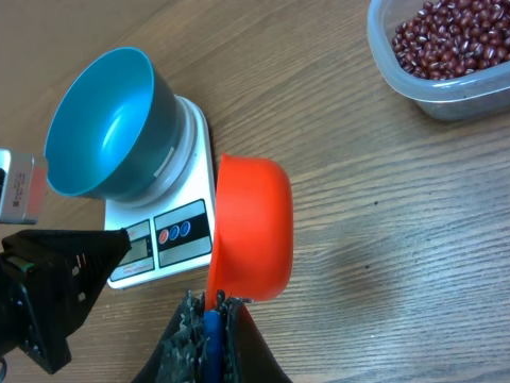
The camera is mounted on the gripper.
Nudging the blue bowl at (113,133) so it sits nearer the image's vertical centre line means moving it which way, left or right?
right

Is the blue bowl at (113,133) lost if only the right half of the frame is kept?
yes

